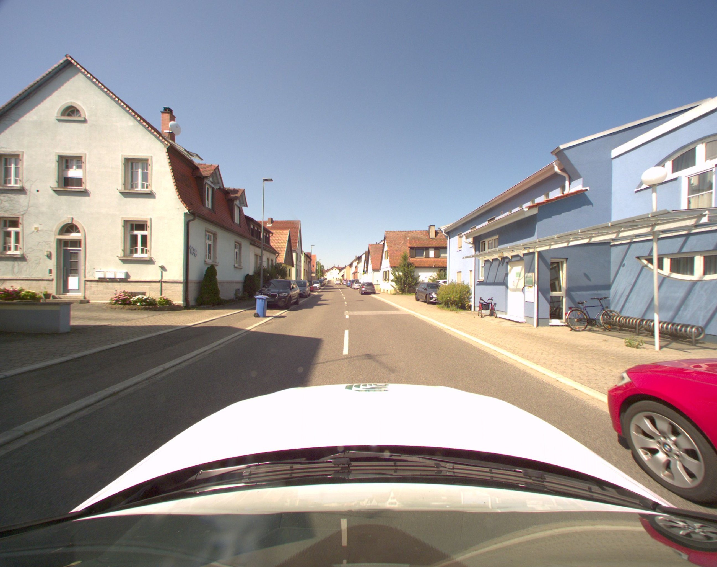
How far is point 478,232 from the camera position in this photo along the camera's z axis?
40.2 feet

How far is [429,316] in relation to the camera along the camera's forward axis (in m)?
11.7

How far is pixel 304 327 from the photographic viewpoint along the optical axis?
922 centimetres

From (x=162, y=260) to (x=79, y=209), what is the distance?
4.33 metres

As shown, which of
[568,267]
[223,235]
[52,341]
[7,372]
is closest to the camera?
[7,372]

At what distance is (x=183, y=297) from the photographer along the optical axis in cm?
1256

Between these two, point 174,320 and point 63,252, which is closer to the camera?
point 174,320

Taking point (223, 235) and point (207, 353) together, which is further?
point (223, 235)

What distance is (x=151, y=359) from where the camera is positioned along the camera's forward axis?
17.4ft

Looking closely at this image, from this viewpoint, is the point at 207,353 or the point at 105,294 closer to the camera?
the point at 207,353

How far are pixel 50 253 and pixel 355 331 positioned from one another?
14748 mm

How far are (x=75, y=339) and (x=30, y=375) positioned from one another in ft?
9.52

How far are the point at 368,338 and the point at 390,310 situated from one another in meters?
7.17

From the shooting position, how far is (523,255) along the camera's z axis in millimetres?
9589

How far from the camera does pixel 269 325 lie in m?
9.90

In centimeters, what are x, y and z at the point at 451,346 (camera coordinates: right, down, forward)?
(210, 151, 637)

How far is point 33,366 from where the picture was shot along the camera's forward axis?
15.1ft

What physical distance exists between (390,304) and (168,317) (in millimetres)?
12283

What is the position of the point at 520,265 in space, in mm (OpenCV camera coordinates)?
(5880, -613, 10047)

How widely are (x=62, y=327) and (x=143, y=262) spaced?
20.2ft

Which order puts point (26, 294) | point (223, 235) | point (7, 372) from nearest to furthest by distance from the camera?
point (7, 372) < point (26, 294) < point (223, 235)

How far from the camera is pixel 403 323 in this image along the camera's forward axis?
32.7ft

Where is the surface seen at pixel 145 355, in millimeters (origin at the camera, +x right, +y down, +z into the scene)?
(-4477, 1482, 5513)
